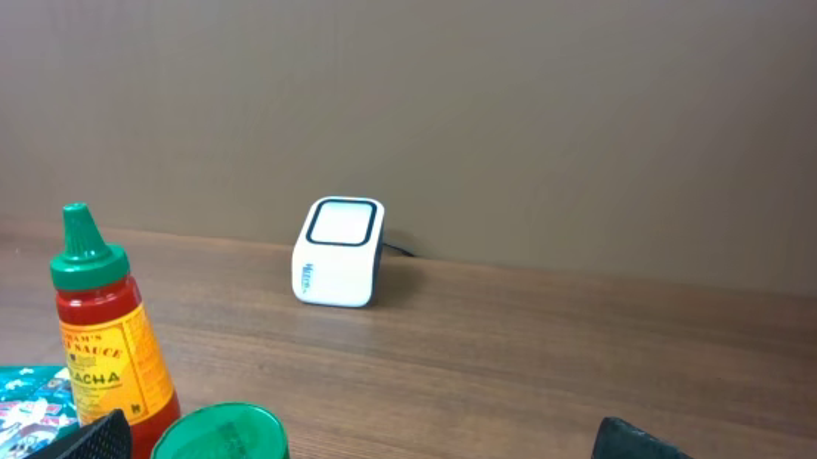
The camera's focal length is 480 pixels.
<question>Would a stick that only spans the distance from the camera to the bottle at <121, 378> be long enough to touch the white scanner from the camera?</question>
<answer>No</answer>
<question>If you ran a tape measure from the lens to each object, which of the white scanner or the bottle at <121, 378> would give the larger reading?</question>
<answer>The white scanner</answer>
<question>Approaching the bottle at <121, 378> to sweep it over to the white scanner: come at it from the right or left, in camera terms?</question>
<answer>Left</answer>
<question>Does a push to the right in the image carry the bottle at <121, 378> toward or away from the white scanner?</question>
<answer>Toward</answer>
